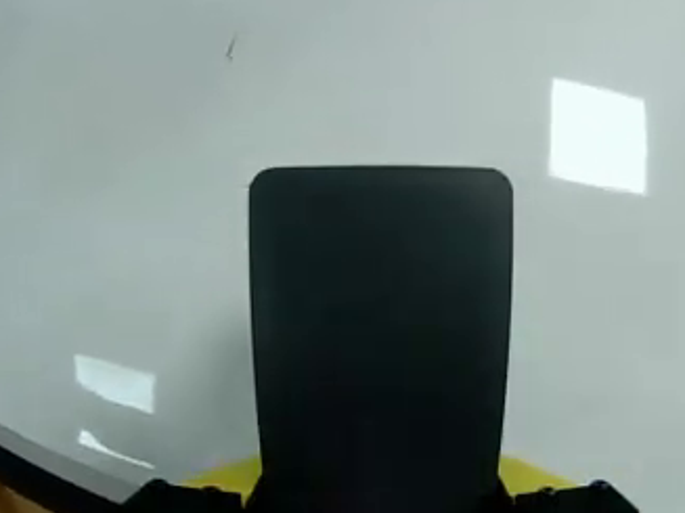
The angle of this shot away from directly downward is 9 deg.
